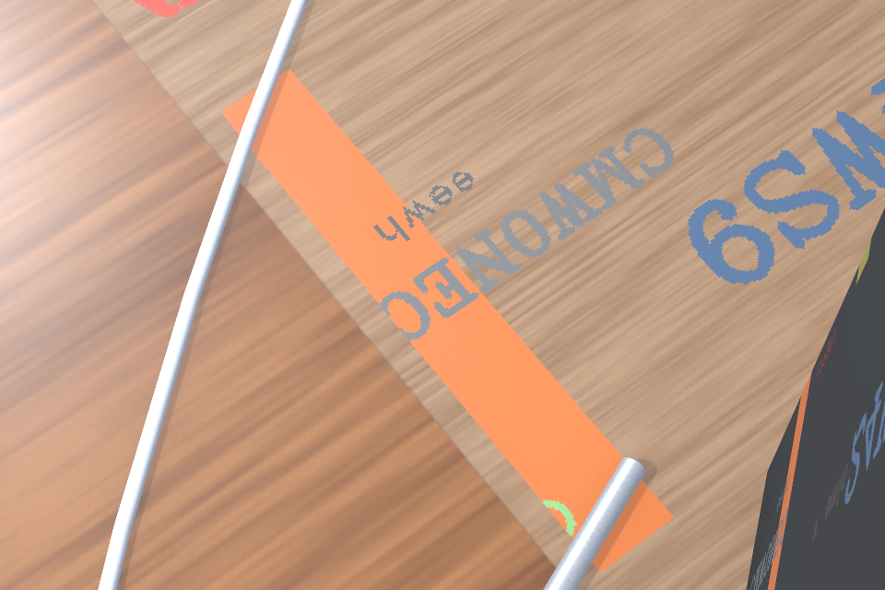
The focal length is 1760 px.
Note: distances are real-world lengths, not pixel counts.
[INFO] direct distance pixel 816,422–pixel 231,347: 137mm.
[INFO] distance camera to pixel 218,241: 386mm.
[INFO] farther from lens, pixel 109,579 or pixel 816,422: Pixel 109,579.
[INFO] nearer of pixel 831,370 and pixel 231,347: Pixel 831,370.
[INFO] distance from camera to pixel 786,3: 417mm.
